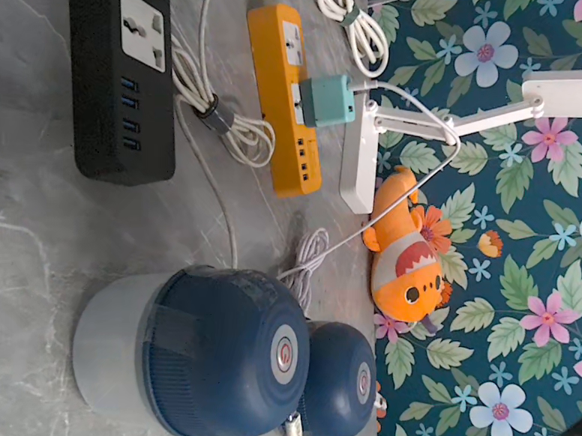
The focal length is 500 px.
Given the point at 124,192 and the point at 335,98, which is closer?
the point at 124,192

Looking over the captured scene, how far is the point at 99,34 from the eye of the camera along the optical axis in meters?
0.294

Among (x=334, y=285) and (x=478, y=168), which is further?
(x=478, y=168)

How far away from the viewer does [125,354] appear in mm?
257

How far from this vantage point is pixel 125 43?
0.300 meters

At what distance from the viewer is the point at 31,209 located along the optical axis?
0.272m

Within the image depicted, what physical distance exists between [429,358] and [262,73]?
51.2 centimetres

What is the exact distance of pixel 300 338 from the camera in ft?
0.896

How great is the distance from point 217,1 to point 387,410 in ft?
2.072

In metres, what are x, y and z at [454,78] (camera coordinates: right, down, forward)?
(0.258, -0.200, 0.795)

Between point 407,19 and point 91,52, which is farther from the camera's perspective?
point 407,19

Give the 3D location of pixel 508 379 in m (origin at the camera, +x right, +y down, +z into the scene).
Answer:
(0.334, 0.232, 0.719)

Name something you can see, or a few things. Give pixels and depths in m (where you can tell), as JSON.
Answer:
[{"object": "black power strip", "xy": [116, 28], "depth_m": 0.296}, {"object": "white plug", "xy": [294, 434]}, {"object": "orange power strip", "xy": [284, 97], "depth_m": 0.480}, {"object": "pale cup", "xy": [106, 346], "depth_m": 0.265}]

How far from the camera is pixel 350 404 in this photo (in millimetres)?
344

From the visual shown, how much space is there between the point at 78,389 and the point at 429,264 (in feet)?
1.716

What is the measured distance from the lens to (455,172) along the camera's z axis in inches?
30.88

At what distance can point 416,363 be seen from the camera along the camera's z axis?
789 mm

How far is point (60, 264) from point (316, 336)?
0.171 m
